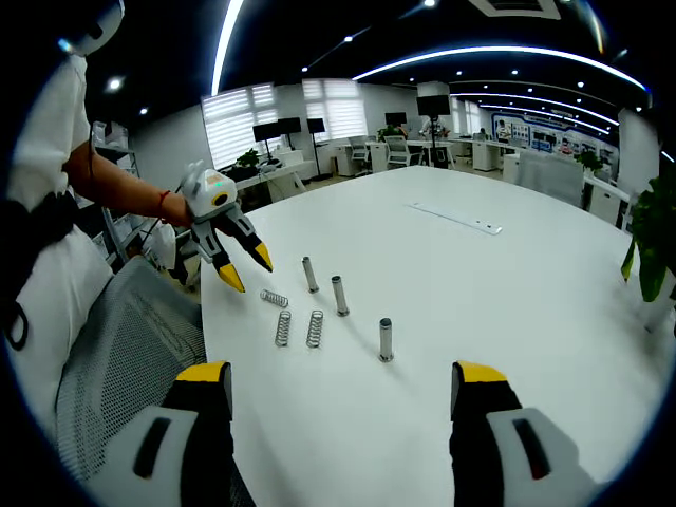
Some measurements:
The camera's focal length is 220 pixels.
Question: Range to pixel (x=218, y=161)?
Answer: I'd estimate 3693 millimetres.

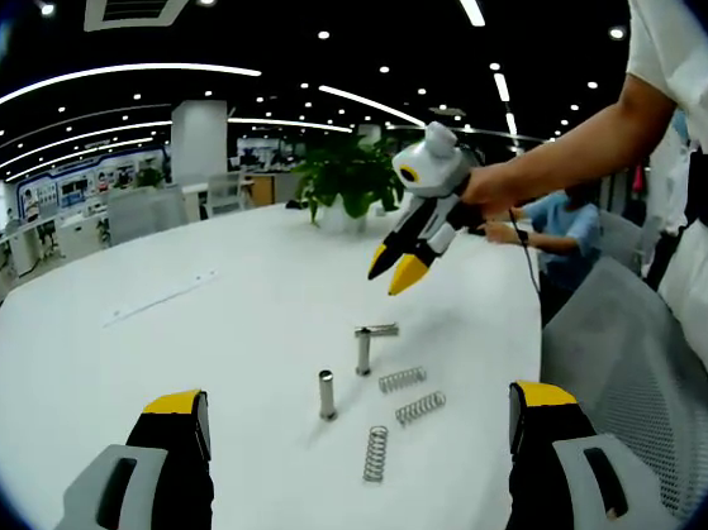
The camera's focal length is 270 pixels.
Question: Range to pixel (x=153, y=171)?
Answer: I'd estimate 2374 millimetres.

